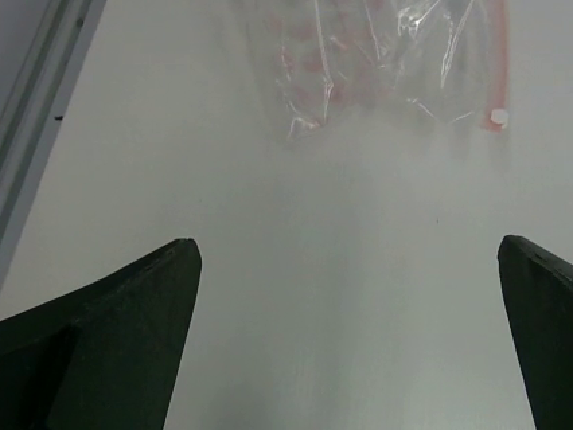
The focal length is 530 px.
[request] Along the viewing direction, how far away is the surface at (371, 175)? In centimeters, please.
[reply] 48.5 centimeters.
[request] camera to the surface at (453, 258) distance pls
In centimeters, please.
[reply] 45.9 centimeters.
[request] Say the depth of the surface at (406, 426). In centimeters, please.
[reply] 41.1 centimeters.
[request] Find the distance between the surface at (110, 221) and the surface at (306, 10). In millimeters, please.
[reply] 293 millimeters.
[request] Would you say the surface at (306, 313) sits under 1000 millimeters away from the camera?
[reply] Yes.
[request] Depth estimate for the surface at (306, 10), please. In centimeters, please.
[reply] 55.0 centimeters.
